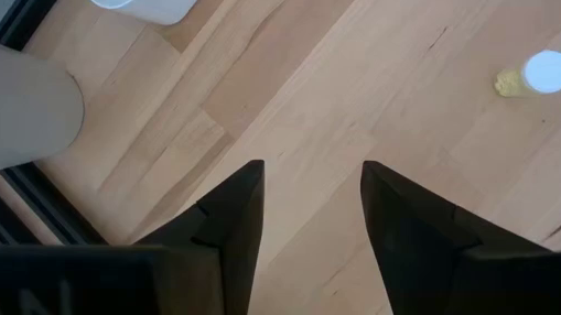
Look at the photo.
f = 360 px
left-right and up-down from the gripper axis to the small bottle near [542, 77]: 15.5 centimeters right, then 0.5 centimeters up
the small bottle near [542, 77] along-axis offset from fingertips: 12.2 centimeters
